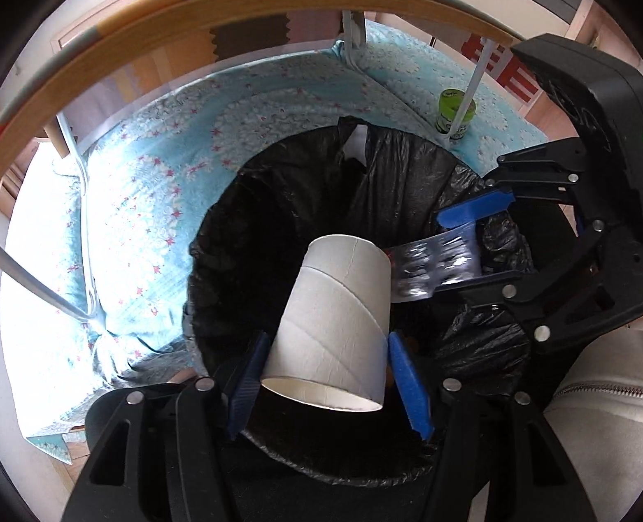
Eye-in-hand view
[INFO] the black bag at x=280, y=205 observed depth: 15.1 cm.
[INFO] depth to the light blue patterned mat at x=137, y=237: 27.7 cm.
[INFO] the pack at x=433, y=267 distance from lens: 15.9 cm.
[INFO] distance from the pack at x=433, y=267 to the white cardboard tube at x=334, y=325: 9.1 cm.
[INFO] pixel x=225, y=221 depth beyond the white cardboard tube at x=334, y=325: 2.2 cm.
